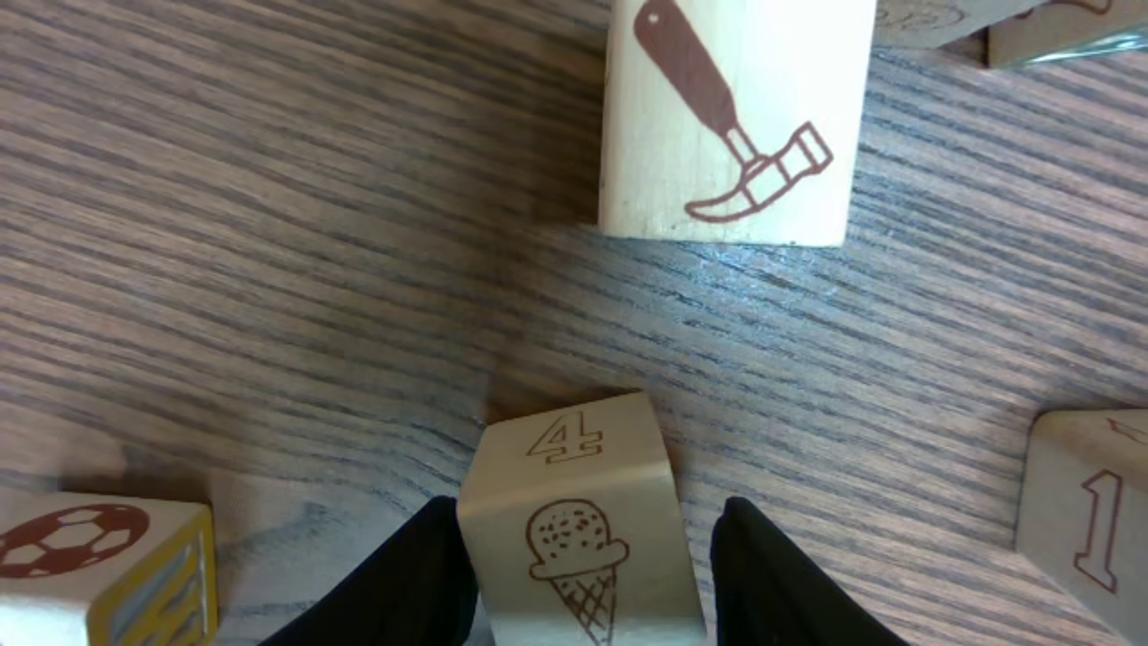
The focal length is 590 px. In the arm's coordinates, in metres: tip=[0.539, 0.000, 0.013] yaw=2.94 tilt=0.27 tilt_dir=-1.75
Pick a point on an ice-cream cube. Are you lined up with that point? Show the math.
Ice-cream cube: pixel (574, 521)
Where the gripper would land: (570, 530)
Error right in the image ≈ 0.001 m
Error up in the image ≈ 0.008 m
Image right, in the arm's axes = (cos(yaw), sin(yaw)) = (cos(2.94), sin(2.94)) = (-0.980, 0.200)
Image up, in the arm's axes = (-sin(yaw), cos(yaw)) = (-0.200, -0.980)
Move = error right × image right + error up × image up = 0.001 × (-0.980, 0.200) + 0.008 × (-0.200, -0.980) = (-0.003, -0.008) m
Goal = tip + move = (0.539, 0.000) + (-0.003, -0.008) = (0.536, -0.008) m
Distance to move = √((-0.003)² + (-0.008)²) = 0.009 m
Lined up (within 0.02 m)? 0.009 < 0.02, so yes
